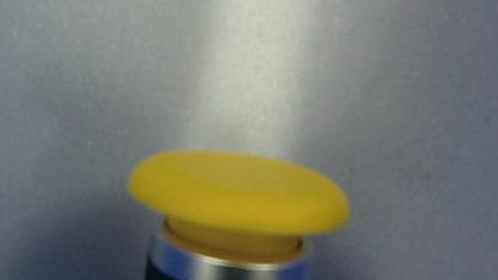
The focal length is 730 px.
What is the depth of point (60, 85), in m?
0.161
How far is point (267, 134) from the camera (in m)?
0.161
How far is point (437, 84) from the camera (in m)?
0.159
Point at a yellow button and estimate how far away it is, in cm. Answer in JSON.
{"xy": [239, 205], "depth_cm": 13.0}
